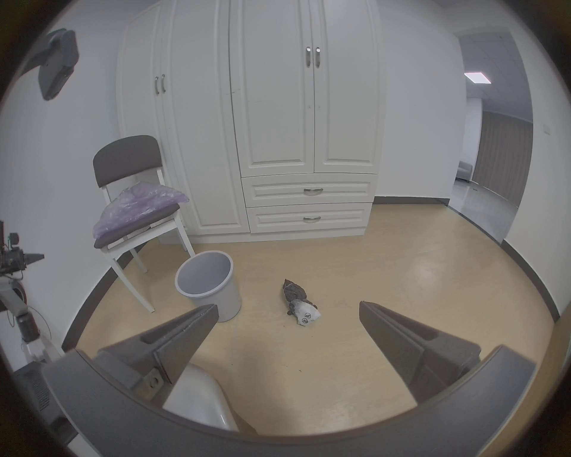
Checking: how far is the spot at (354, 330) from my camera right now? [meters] Roughly 0.512 meters
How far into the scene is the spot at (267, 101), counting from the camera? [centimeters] Roughly 60.2 centimeters
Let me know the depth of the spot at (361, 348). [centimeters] Roughly 44.3 centimeters
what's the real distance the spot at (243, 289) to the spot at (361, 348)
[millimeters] Roughly 576 millimeters
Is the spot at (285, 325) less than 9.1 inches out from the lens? No
